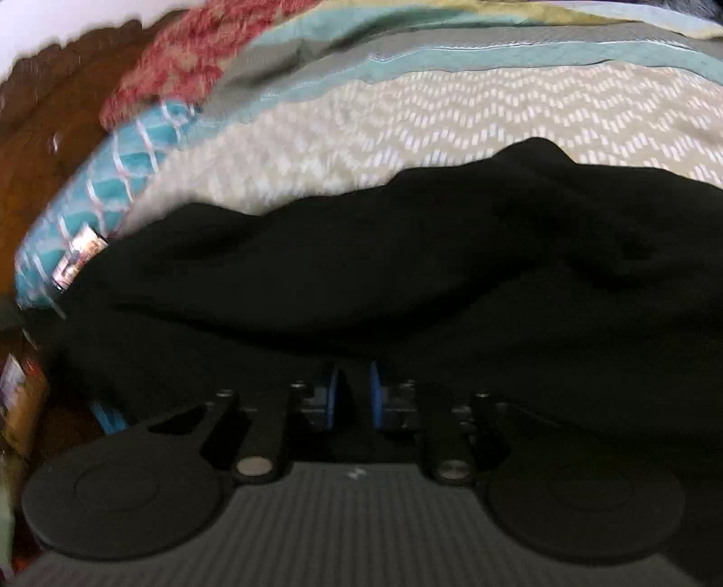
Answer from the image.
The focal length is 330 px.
### From where this photo was taken, how far away is point column 171, row 483?
A. 2.6 cm B. 4.7 cm
B. 4.7 cm

### Estimate the camera's range to point column 245, row 416.
A. 8.0 cm B. 20.8 cm C. 12.9 cm D. 33.6 cm
A. 8.0 cm

### Given point column 294, row 31 and point column 256, row 532, return the one farther from the camera.
A. point column 256, row 532 B. point column 294, row 31
B. point column 294, row 31

### If I'm looking through this camera, how far away is point column 401, row 392?
A. 9.6 cm B. 20.8 cm
A. 9.6 cm

### What is the true 3D distance from point column 256, row 532 to point column 267, row 13?
A. 99.9 cm B. 63.8 cm
A. 99.9 cm

### What's the camera depth reading for point column 350, row 575?
A. 1.6 cm B. 3.2 cm
B. 3.2 cm

